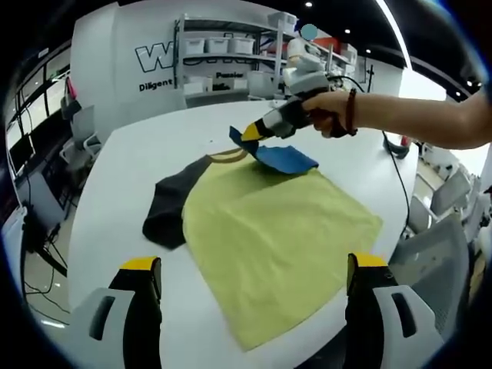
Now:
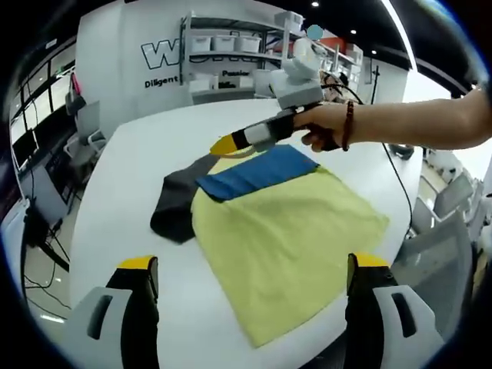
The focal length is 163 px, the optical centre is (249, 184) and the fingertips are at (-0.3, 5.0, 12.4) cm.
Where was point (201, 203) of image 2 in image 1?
[192, 208]
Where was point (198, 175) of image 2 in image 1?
[190, 180]
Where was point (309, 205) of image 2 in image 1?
[300, 209]
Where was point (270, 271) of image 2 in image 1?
[261, 276]
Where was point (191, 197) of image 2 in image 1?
[182, 203]
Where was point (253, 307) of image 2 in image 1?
[243, 312]
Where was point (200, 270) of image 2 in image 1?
[190, 276]
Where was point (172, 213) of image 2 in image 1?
[164, 219]
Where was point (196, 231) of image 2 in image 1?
[186, 237]
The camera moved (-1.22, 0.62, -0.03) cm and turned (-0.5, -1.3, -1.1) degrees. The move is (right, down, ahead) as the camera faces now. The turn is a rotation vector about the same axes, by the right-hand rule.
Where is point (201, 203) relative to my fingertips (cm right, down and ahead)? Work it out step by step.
In image 1: (192, 208)
Lens distortion: small
Without the rotation = (192, 208) rotated by (0.5, 1.3, 1.1) degrees = (196, 205)
Disparity in x = 196 - 201 = -5 px, too small to triangulate
Estimated depth: about 28.8 cm
Right of the camera: about -8.8 cm
Down from the camera: about 3.5 cm
From the fingertips = (right, down, depth) - fingertips = (-8.8, 3.5, 28.8) - (-0.3, 5.0, 12.4) = (-8.5, -1.5, 16.4) cm
Would closing now pinch that exact spot? no
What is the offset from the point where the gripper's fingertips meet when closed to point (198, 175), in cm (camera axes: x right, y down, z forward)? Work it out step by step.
In image 1: (190, 180)
Lens distortion: small
Without the rotation = (190, 180) rotated by (0.5, 1.3, 1.1) degrees = (194, 178)
Disparity in x = 194 - 198 = -4 px, too small to triangulate
Estimated depth: about 35.4 cm
Right of the camera: about -11.5 cm
Down from the camera: about -1.9 cm
From the fingertips = (right, down, depth) - fingertips = (-11.5, -1.9, 35.4) - (-0.3, 5.0, 12.4) = (-11.2, -6.9, 23.0) cm
Would closing now pinch that exact spot? no
